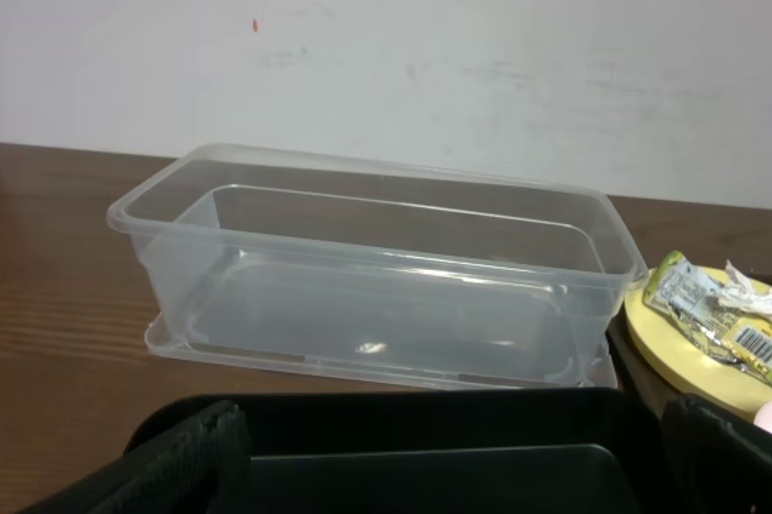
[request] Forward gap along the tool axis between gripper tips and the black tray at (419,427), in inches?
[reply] 4.9 in in the pointing direction.
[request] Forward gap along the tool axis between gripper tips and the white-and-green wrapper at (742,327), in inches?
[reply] 8.6 in in the pointing direction.
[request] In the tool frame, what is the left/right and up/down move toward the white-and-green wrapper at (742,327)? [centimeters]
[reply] It's 21.8 cm right and 12.7 cm down in the gripper's frame.
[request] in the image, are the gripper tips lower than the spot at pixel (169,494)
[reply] No.
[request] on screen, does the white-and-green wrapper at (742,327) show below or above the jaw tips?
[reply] In the photo, the white-and-green wrapper at (742,327) is above the jaw tips.
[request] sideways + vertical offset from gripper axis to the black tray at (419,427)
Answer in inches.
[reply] The in-plane displacement from the gripper axis to the black tray at (419,427) amounts to 0.7 in left and 5.2 in down.
